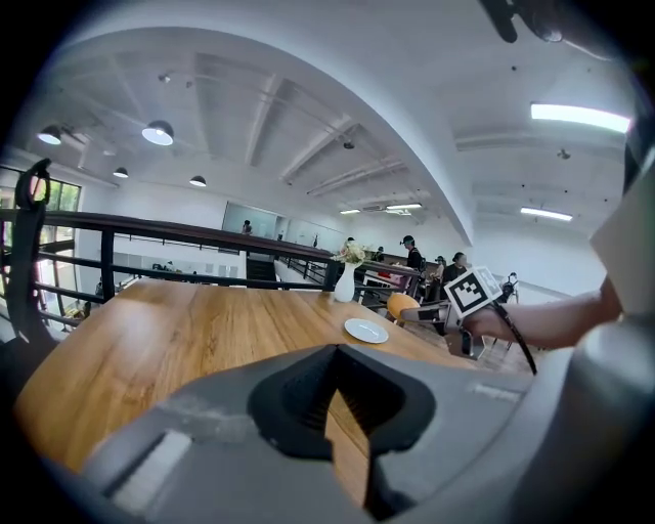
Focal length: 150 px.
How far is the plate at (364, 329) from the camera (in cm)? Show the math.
Real size ≈ 15.7 cm
Edge pixels: (344, 325), (388, 337)
Apparent size = sqrt((388 - 344)^2 + (337 - 325)^2) = 46 px
Distance from the camera = focal length * real size / apparent size = 150 * 15.7 / 46 = 51.2 cm
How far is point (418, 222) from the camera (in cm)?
483.7
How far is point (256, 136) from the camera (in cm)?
314.8
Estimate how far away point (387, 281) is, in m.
2.23
